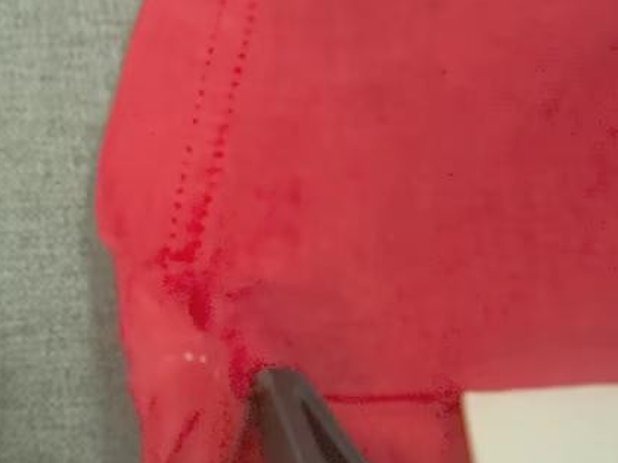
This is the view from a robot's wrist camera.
The red hem at (176, 292) to the surface at (273, 72), how far? Reply in plain English. Roughly 41 mm.
How far away from the viewer does the surface at (273, 72) sit? Reply in plain English. Somewhere near 121 mm.
Is it the case that the surface at (124, 30) is closer to the camera than the surface at (67, 369)? No.
The red hem at (176, 292) — depth? Reply in plain English. Close to 99 mm.
